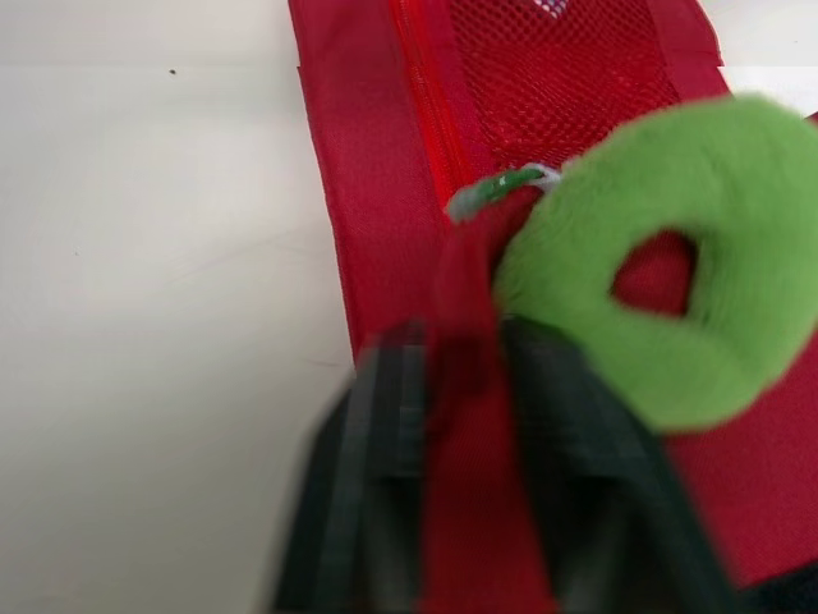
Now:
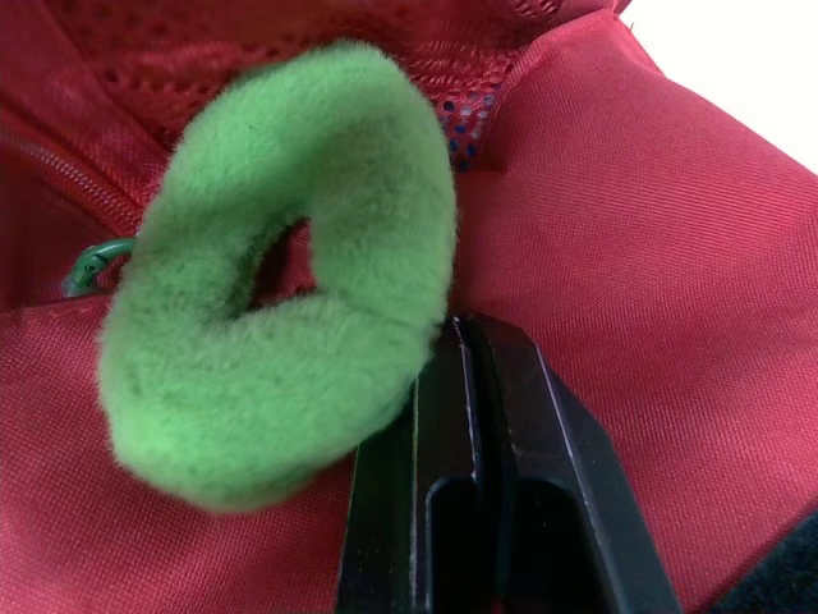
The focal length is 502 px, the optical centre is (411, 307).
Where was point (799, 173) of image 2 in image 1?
out of view
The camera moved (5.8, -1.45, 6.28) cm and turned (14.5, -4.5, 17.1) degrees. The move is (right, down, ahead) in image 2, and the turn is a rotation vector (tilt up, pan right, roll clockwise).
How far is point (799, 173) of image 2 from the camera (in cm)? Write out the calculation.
In image 1: out of view, so can't triangulate
Estimated depth ≈ 9.1 cm
